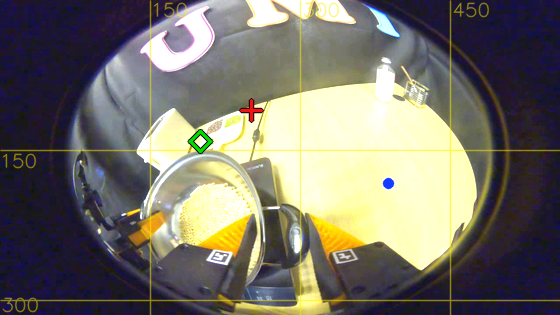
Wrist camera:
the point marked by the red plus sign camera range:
50.1 cm
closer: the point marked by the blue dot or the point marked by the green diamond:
the point marked by the blue dot
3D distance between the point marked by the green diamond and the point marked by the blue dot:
58.2 cm
